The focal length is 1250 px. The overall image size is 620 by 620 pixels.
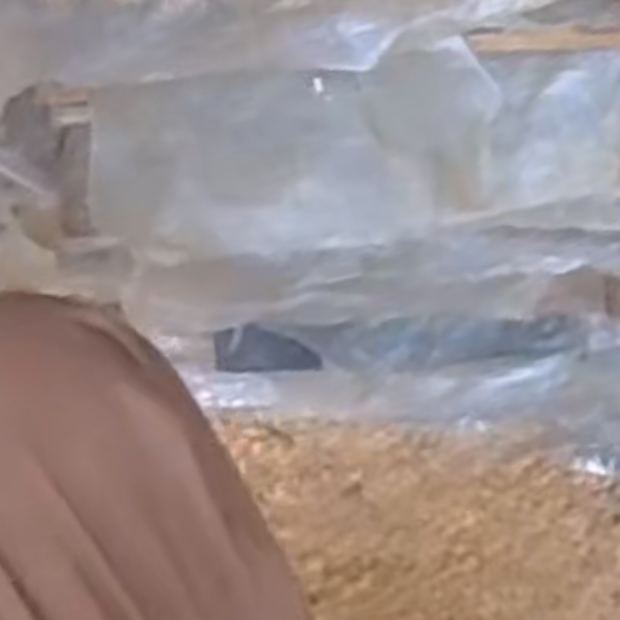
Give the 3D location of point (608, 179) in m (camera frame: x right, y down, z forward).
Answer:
(0.143, -0.063, 0.594)

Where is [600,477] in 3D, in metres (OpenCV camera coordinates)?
(0.194, 0.110, 0.849)

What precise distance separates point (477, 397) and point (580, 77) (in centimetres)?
23.6

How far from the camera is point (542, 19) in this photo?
1.718ft

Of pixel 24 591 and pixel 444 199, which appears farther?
pixel 444 199

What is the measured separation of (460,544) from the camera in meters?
0.830

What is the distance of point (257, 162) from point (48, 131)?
0.138 meters

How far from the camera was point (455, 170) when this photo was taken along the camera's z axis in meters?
0.572

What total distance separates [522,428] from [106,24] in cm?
46.2

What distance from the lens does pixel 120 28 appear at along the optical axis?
51.9 centimetres

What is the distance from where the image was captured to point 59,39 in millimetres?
516

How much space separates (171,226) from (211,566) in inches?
8.07

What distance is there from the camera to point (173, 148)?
572 millimetres

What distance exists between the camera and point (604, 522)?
83.5 centimetres

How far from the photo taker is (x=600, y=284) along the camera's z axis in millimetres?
723

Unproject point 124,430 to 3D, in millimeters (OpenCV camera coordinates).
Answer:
(-57, 37, 393)

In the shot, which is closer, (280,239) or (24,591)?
(24,591)

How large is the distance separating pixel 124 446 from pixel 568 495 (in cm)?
51.4

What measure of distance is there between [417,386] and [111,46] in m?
0.318

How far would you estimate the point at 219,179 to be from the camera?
0.570 m
